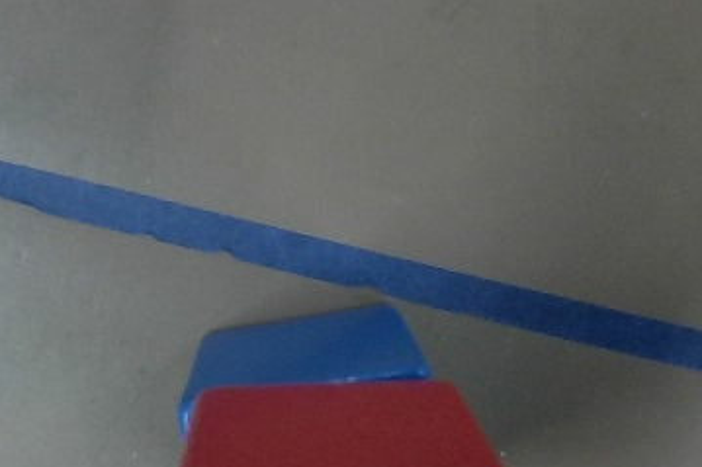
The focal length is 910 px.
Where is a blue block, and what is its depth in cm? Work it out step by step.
Location: (351, 346)
Opposite edges: (186, 386), (408, 334)
Apparent size = √((408 − 186)² + (386 − 334)²) = 228 px
Physical size ≈ 4.9 cm
Depth = focal length × physical size / apparent size = 910 × 4.9 / 228 = 19.6 cm
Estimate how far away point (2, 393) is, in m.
0.227
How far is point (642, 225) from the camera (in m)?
0.214
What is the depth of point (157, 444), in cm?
22.9
